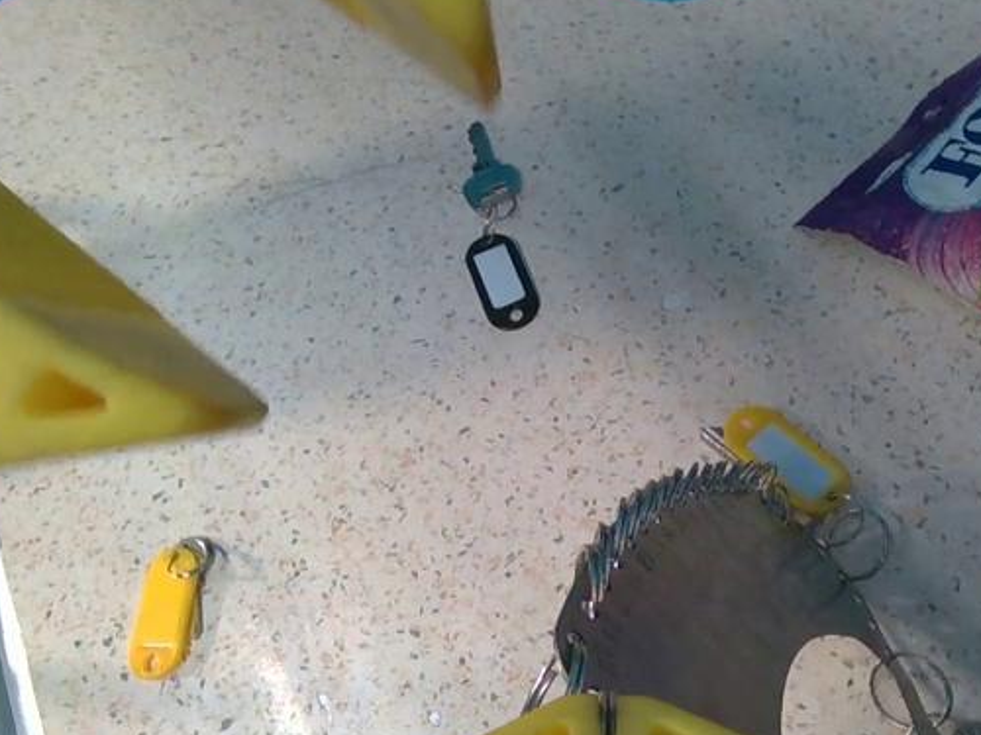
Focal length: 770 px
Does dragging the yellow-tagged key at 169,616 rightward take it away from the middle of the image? no
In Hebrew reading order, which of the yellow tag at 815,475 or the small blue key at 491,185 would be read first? the yellow tag
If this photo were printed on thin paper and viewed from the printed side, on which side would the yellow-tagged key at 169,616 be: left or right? left
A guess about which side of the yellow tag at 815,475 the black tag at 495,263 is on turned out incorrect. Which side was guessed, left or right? right
